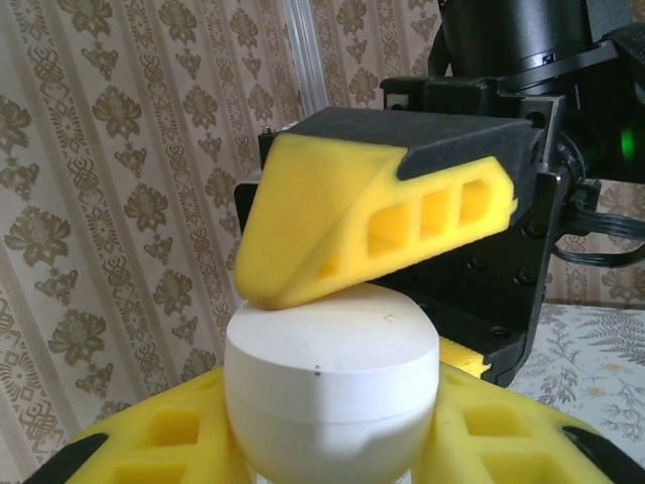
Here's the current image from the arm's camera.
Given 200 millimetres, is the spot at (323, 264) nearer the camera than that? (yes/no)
Yes.
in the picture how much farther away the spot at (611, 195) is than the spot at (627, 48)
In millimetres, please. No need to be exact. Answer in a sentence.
The spot at (611, 195) is farther from the camera than the spot at (627, 48) by 446 millimetres.
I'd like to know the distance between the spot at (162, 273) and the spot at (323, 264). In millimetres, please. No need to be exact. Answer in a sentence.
The spot at (162, 273) and the spot at (323, 264) are 578 millimetres apart.
